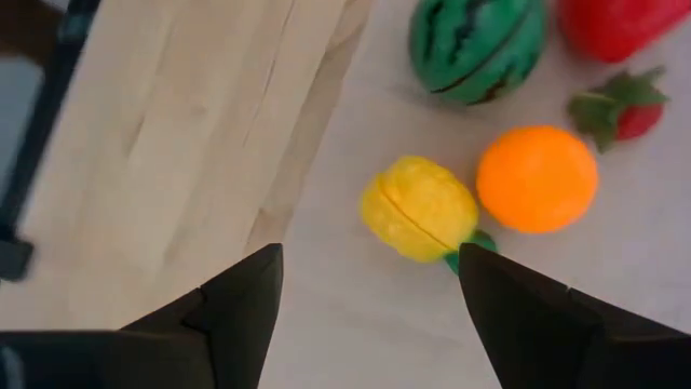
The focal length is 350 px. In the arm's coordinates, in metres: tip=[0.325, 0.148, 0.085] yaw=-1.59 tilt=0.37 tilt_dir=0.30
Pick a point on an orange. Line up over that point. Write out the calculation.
Orange: at (538, 166)
Going straight down, the gripper lands at: (380, 234)
Offset right in the image: about 0.070 m
Offset up in the image: about 0.032 m
Image right, in the arm's axes = (cos(yaw), sin(yaw)) = (cos(-1.59), sin(-1.59)) = (-0.019, -1.000)
Image up, in the arm's axes = (-sin(yaw), cos(yaw)) = (1.000, -0.019)
Move = offset right * image right + offset up * image up = 0.070 * (-0.019, -1.000) + 0.032 * (1.000, -0.019) = (0.031, -0.071) m
New position = tip + move = (0.325, 0.148) + (0.031, -0.071) = (0.356, 0.077) m
Distance to move = sqrt(0.031^2 + (-0.071)^2) = 0.077 m
Lined up already (within 0.02 m)? 0.077 >= 0.02, so no
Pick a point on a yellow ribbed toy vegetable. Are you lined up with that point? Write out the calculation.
Yellow ribbed toy vegetable: at (418, 209)
Going straight down, the gripper lands at: (380, 234)
Offset right in the image: about 0.018 m
Offset up in the image: about 0.013 m
Image right, in the arm's axes = (cos(yaw), sin(yaw)) = (cos(-1.59), sin(-1.59)) = (-0.019, -1.000)
Image up, in the arm's axes = (-sin(yaw), cos(yaw)) = (1.000, -0.019)
Move = offset right * image right + offset up * image up = 0.018 * (-0.019, -1.000) + 0.013 * (1.000, -0.019) = (0.013, -0.018) m
New position = tip + move = (0.325, 0.148) + (0.013, -0.018) = (0.338, 0.130) m
Distance to move = sqrt(0.013^2 + (-0.018)^2) = 0.022 m
Lined up (within 0.02 m)? 0.022 >= 0.02, so no
